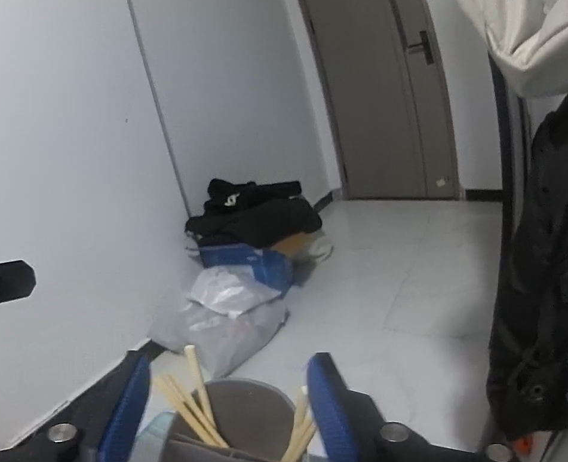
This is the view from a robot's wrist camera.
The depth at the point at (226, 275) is 1.38m.
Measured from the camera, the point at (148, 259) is 1.28m away.
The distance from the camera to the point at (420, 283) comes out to 1.45m.
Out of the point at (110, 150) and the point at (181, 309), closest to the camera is the point at (110, 150).
